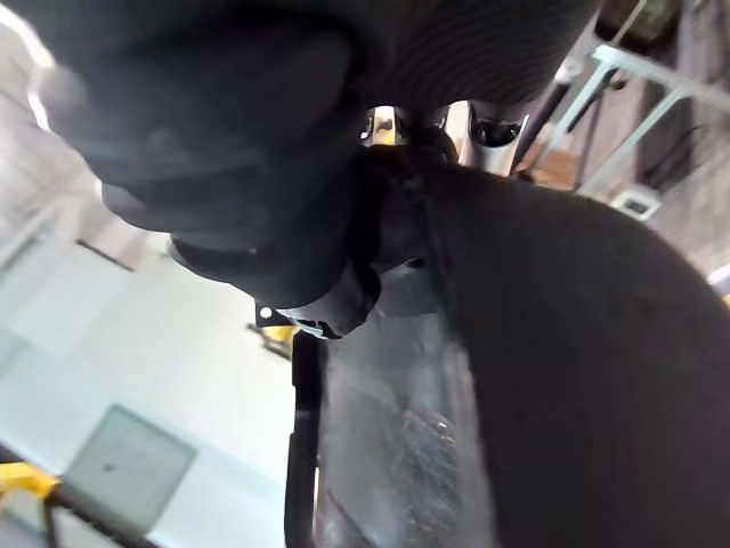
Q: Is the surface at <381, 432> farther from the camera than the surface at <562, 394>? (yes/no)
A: yes
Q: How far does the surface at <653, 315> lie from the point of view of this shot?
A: 64 mm
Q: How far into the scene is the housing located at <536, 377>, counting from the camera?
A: 59 mm
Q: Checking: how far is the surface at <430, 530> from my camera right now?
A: 109 mm
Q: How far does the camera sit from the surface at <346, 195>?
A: 73 mm
